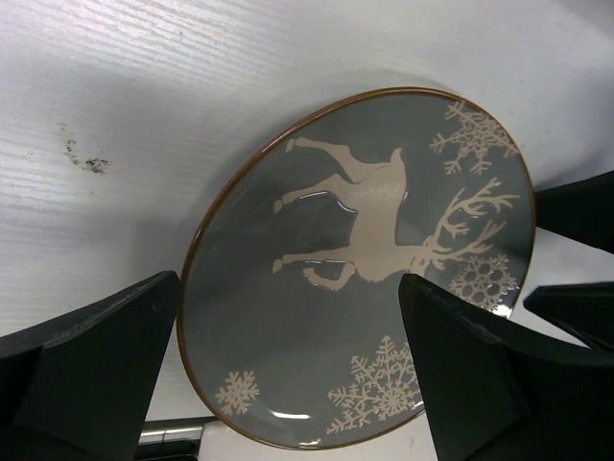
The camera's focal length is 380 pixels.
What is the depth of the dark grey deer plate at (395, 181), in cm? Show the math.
Real span ≈ 20.2 cm
Edge pixels: (218, 415), (489, 116)
Span in pixels = √((489 − 218)² + (415 − 116)²) = 404 px
Depth = focal length × real span ÷ span in pixels = 380 × 20.2 ÷ 404 = 19.0 cm
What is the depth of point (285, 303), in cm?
19.5
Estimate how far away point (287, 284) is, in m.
0.191
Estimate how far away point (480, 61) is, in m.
0.191
